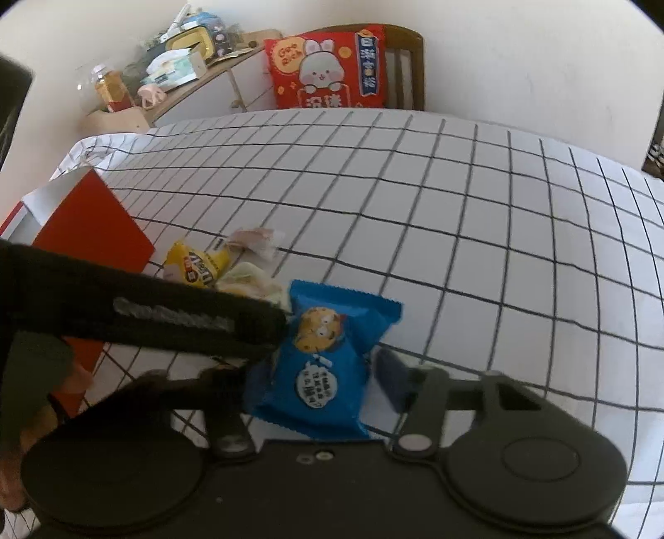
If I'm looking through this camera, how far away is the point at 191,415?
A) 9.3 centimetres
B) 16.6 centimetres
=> B
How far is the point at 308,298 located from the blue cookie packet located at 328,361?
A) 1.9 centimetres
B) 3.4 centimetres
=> B
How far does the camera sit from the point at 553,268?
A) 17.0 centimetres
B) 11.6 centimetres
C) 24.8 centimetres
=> A
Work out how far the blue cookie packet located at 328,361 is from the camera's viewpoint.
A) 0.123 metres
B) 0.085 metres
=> A
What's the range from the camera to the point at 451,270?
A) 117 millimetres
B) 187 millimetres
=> B
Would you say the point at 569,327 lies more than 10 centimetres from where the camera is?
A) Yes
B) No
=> A
